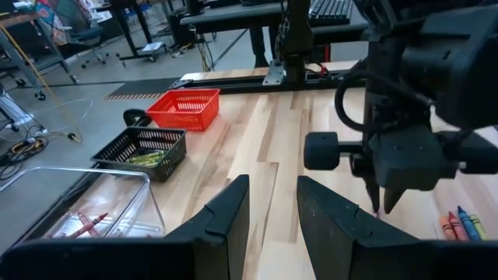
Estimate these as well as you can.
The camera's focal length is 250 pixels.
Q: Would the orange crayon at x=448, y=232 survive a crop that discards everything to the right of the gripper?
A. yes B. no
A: B
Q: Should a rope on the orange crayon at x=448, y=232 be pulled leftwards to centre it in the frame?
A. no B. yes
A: B
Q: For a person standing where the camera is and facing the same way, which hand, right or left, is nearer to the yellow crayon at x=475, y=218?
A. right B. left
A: A
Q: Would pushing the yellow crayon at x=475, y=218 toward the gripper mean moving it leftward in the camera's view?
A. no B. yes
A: B
